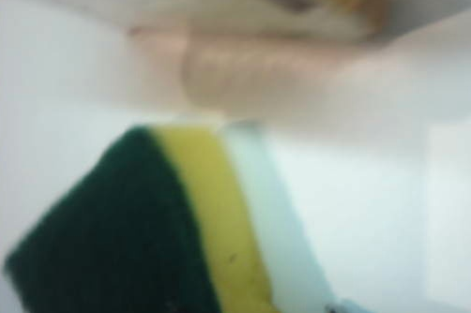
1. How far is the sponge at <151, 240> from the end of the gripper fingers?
approx. 2.9cm
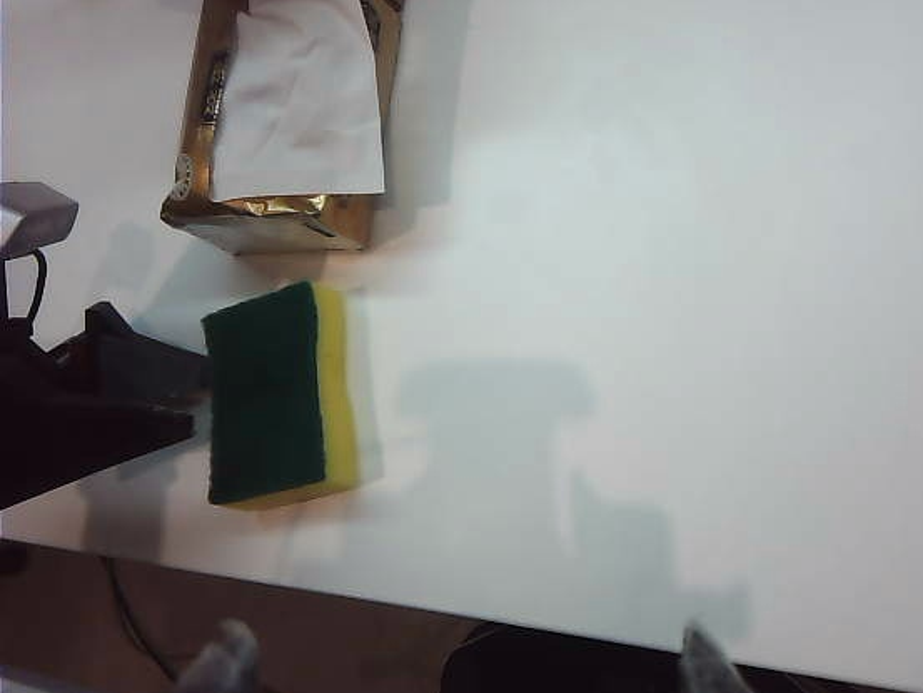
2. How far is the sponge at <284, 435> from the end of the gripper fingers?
approx. 29.9cm
